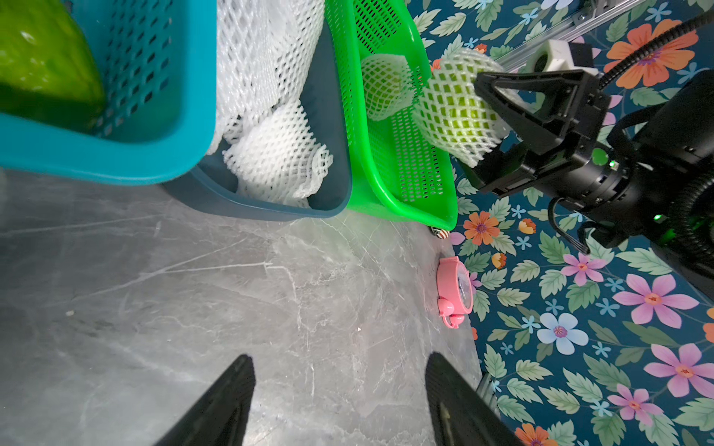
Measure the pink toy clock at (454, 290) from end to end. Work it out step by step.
Real size ≈ 14.5 cm
Edges: (453, 257), (456, 327)
Apparent size = √((456 − 453)² + (327 − 257)²) = 70 px
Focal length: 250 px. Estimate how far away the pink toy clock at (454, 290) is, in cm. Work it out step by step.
Distance = focal length × real size ÷ apparent size = 250 × 14.5 ÷ 70 = 51.8 cm
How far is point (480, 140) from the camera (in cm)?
23.7
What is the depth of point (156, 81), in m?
0.114
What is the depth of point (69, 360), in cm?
13.2
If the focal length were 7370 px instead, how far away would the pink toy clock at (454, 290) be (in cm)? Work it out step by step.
Distance = focal length × real size ÷ apparent size = 7370 × 14.5 ÷ 70 = 1526.6 cm
